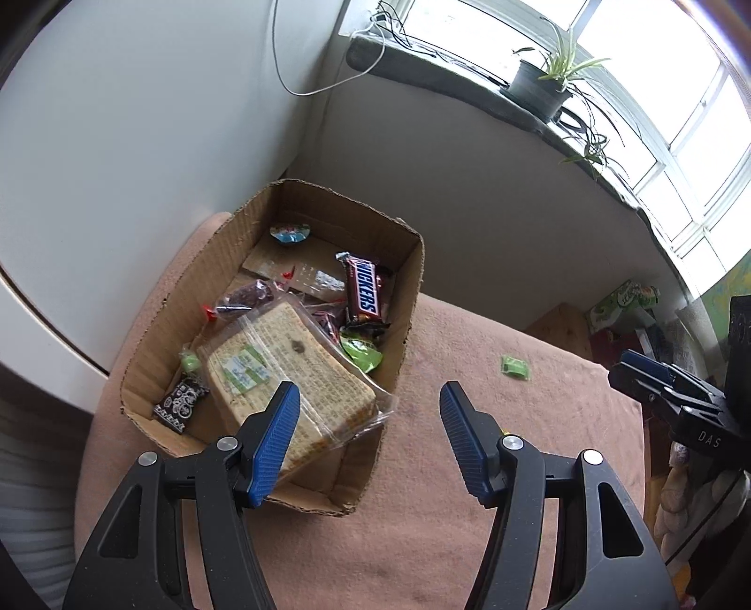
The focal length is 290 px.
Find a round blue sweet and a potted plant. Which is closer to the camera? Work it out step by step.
Round blue sweet: pixel (289, 233), depth ≈ 27.4 cm
Potted plant: pixel (540, 92), depth ≈ 42.1 cm
Comparison: 27.4 < 42.1
Closer: round blue sweet
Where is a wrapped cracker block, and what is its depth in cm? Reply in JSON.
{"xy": [291, 371], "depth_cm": 17.2}
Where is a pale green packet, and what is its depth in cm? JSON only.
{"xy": [515, 366], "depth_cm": 31.5}
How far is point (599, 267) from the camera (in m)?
0.714
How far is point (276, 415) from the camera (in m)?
0.090
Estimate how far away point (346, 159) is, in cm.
62.0
